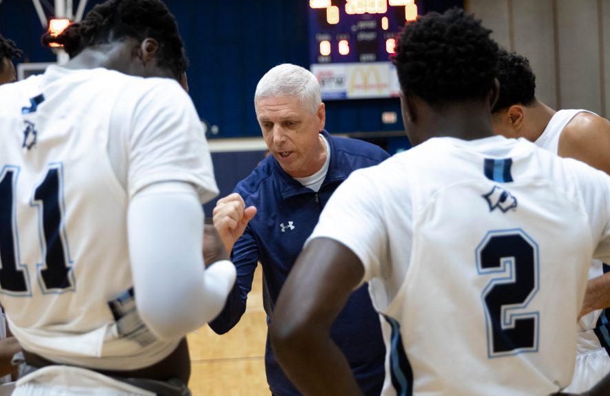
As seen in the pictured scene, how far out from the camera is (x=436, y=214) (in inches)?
55.2

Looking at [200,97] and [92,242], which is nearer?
[92,242]

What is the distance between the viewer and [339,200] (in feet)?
4.68

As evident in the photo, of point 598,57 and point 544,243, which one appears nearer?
point 544,243

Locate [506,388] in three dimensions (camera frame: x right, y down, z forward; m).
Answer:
(0.41, 0.39, 1.45)

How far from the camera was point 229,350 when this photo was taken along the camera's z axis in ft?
21.7

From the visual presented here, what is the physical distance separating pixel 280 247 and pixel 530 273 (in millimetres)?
1350

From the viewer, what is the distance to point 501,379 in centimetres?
144

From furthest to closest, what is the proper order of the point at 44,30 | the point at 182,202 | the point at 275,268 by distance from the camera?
the point at 44,30 > the point at 275,268 > the point at 182,202

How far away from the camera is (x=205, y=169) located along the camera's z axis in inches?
54.3

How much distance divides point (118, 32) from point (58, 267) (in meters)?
0.56

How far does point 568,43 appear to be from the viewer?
13143 mm

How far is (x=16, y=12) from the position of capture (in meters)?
12.0

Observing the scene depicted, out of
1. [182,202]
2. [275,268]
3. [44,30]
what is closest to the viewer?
[182,202]

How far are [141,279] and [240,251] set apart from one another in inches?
55.8

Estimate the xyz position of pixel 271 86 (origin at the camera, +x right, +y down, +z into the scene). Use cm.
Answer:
(-13, -44, 276)

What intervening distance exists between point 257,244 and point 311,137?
0.48 metres

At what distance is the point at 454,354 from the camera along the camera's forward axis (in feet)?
4.65

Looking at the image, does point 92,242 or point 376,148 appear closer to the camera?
point 92,242

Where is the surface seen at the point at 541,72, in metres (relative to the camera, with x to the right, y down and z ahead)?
(4.37, -2.33, 13.08)

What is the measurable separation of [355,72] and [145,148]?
11087 millimetres

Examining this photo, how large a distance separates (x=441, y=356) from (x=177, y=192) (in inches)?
24.4

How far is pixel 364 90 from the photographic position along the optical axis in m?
12.3
